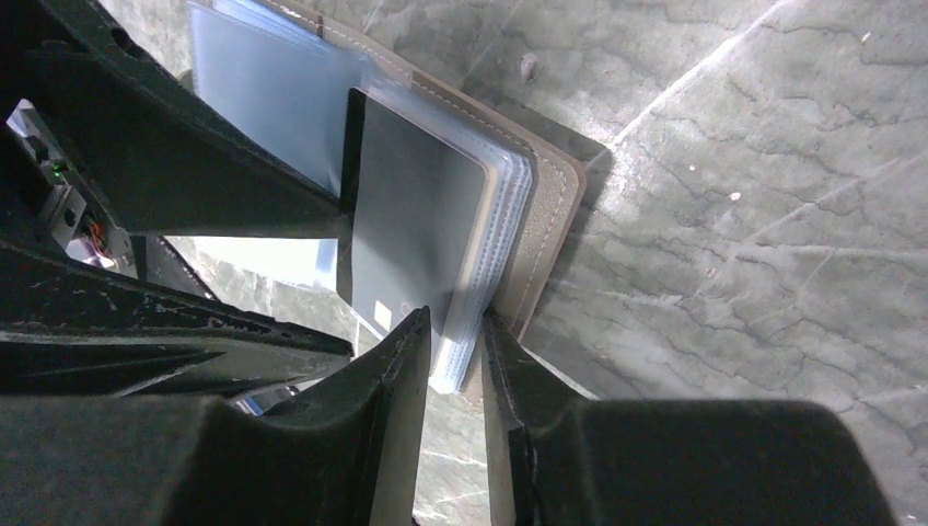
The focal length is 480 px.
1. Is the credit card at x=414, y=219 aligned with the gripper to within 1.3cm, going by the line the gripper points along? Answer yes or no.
No.
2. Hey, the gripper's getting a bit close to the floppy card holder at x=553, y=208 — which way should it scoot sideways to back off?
Left.
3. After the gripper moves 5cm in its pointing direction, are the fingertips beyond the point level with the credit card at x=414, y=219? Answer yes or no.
Yes.
